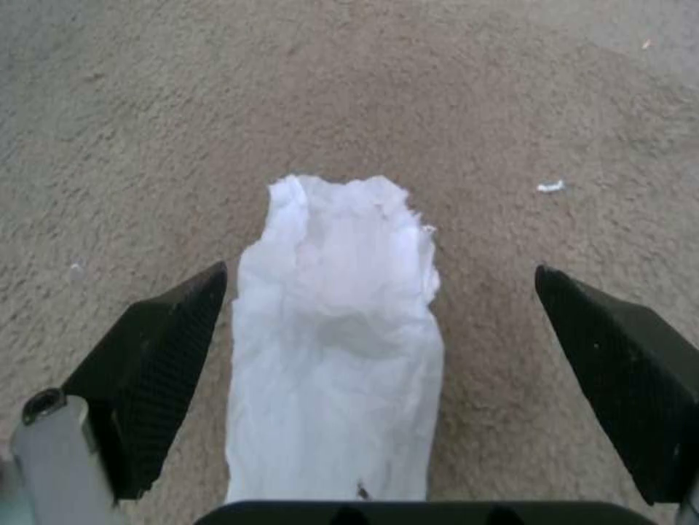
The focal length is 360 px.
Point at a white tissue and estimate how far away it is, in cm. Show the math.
Pixel: (338, 348)
Opposite edges: (233, 337), (441, 341)
Size in the image = √((441 - 233)² + (341 - 337)²) = 208 px
Real size ≈ 7.7 cm
Distance = focal length × real size / size in the image = 360 × 7.7 / 208 = 13.3 cm
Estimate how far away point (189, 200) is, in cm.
18.0
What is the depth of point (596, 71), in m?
0.203
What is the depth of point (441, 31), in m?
0.217
